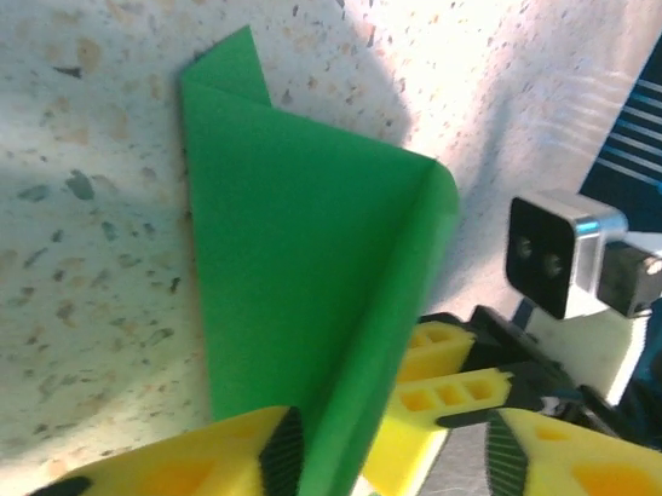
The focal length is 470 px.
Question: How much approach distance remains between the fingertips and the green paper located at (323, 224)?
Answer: Around 2.9cm forward.

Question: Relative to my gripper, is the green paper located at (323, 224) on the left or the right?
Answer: Left, that's it.

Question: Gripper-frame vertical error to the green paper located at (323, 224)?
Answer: The gripper should go 3.2cm up.

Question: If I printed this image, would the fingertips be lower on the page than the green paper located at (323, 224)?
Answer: Yes.

